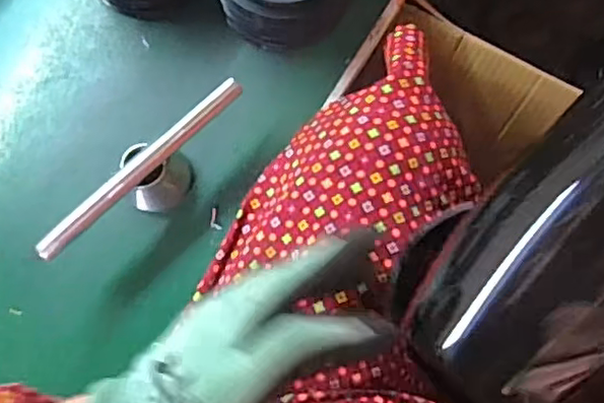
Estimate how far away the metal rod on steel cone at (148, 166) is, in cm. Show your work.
Opposite edges: (40, 258), (236, 81)
Real size ≈ 22.2 cm
Size in the image = sqrt((236 - 40)^2 + (258 - 81)^2) = 264 px
Focal length ≈ 630 px
Depth = focal length * real size / size in the image = 630 * 22.2 / 264 = 53.0 cm
